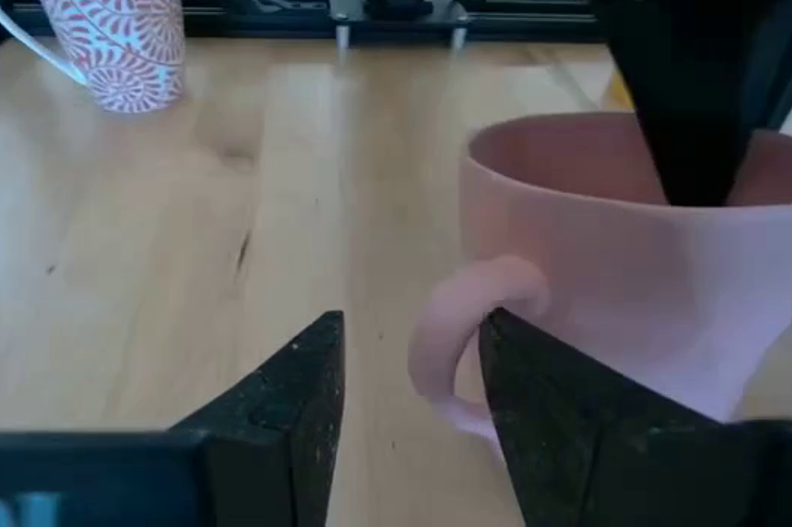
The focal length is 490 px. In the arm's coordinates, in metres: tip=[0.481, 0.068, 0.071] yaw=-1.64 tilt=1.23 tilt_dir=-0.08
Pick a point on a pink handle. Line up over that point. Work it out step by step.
Pink handle: at (504, 279)
Where the gripper would land: (386, 497)
Gap right in the image ≈ 0.020 m
Gap up in the image ≈ 0.003 m
Image right, in the arm's axes = (cos(yaw), sin(yaw)) = (cos(-1.64), sin(-1.64)) = (-0.069, -0.998)
Image up, in the arm's axes = (-sin(yaw), cos(yaw)) = (0.998, -0.069)
Move = gap right × image right + gap up × image up = 0.020 × (-0.069, -0.998) + 0.003 × (0.998, -0.069) = (0.002, -0.020) m
New position = tip + move = (0.481, 0.068) + (0.002, -0.020) = (0.483, 0.048) m
Length of the move = √(0.002² + (-0.020)²) = 0.02010 m
Lined up before the move (within 0.02 m)? 0.02010 ≥ 0.02, so no
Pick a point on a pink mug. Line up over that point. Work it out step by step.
Pink mug: at (670, 287)
Where the gripper would land: (386, 497)
Gap right in the image ≈ 0.050 m
Gap up in the image ≈ -0.003 m
Image right, in the arm's axes = (cos(yaw), sin(yaw)) = (cos(-1.64), sin(-1.64)) = (-0.069, -0.998)
Image up, in the arm's axes = (-sin(yaw), cos(yaw)) = (0.998, -0.069)
Move = gap right × image right + gap up × image up = 0.050 × (-0.069, -0.998) + (-0.003) × (0.998, -0.069) = (-0.006, -0.050) m
New position = tip + move = (0.481, 0.068) + (-0.006, -0.050) = (0.475, 0.018) m
Length of the move = √((-0.006)² + (-0.050)²) = 0.050 m
Lined up before the move (within 0.02 m)? 0.050 ≥ 0.02, so no
